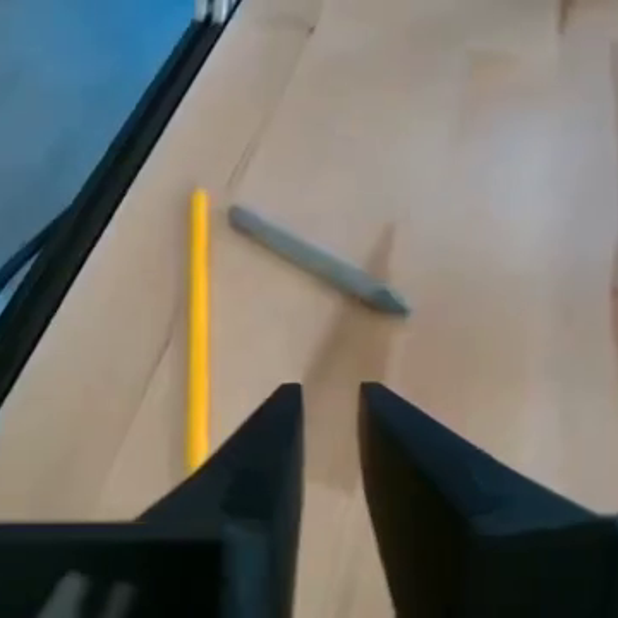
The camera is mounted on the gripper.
If the image were rotated 180 degrees in its own plane, which side of the grey crayon at x=316, y=263 would the yellow pencil at x=199, y=327 be on, right or left? Right
If the image were spun a whole turn in its own plane, would the grey crayon at x=316, y=263 lie to the left or right of the yellow pencil at x=199, y=327? Right
